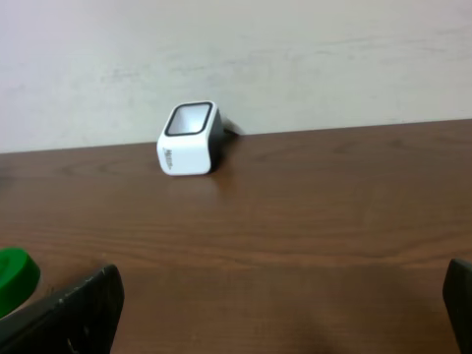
> The green cap at pixel [3, 273]: how far in front of the fingers, along the direction the hand points?
A. 59 millimetres
B. 125 millimetres
C. 28 millimetres
B. 125 millimetres
> Must the end effector translate rightward to align with the green cap at pixel [3, 273]?
A. No
B. Yes
A. No
